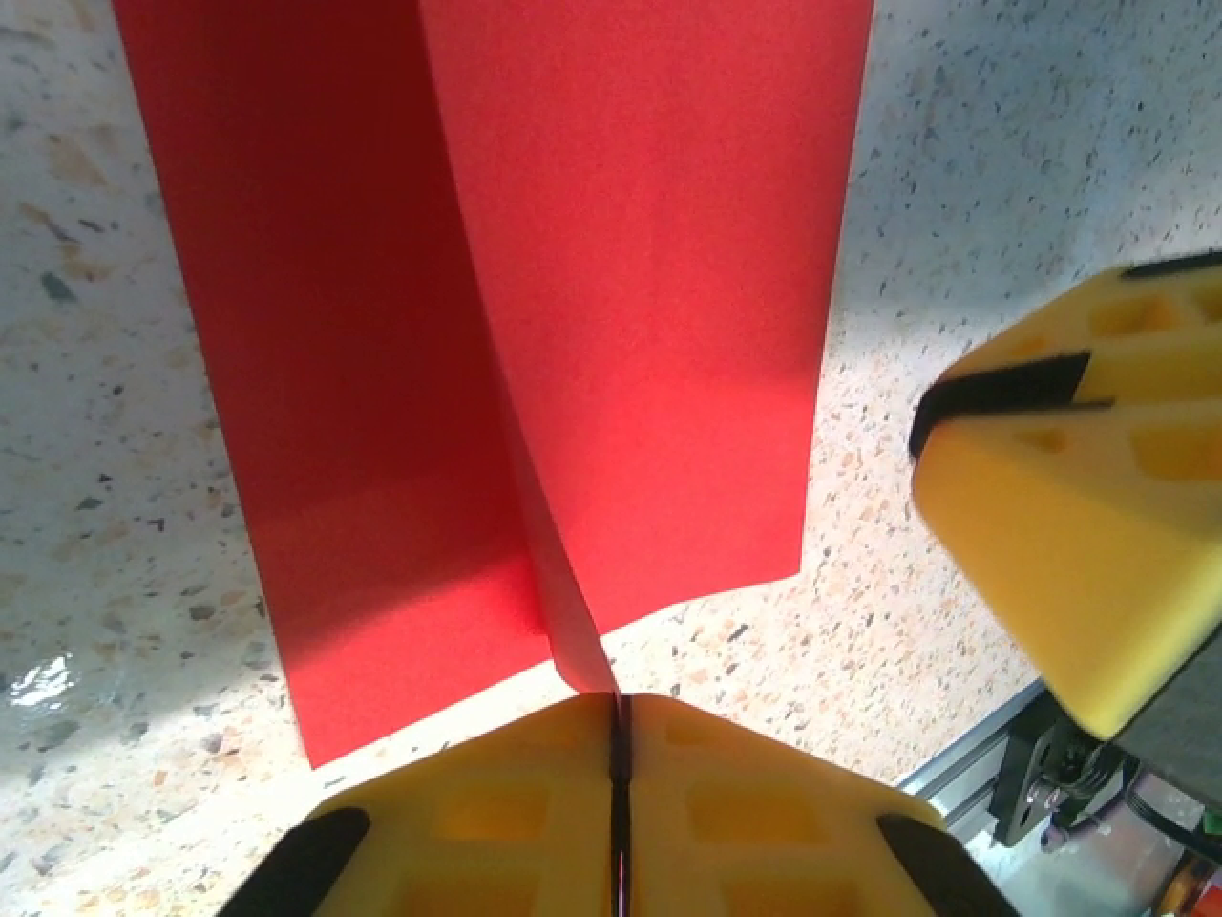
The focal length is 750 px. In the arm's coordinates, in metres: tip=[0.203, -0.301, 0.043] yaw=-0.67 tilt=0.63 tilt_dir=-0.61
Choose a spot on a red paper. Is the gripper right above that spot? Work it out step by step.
Red paper: pixel (617, 342)
Spot straight below the gripper: (500, 604)
Gap right in the image ≈ 0.022 m
Gap up in the image ≈ 0.039 m
Image right, in the arm's axes = (cos(yaw), sin(yaw)) = (cos(-0.67), sin(-0.67)) = (0.784, -0.621)
Image up, in the arm's axes = (-sin(yaw), cos(yaw)) = (0.621, 0.784)
Move = gap right × image right + gap up × image up = 0.022 × (0.784, -0.621) + 0.039 × (0.621, 0.784) = (0.041, 0.017) m
New position = tip + move = (0.203, -0.301) + (0.041, 0.017) = (0.244, -0.284) m
Distance to move = √(0.041² + 0.017²) = 0.044 m
Lined up (within 0.02 m)? 0.044 ≥ 0.02, so no
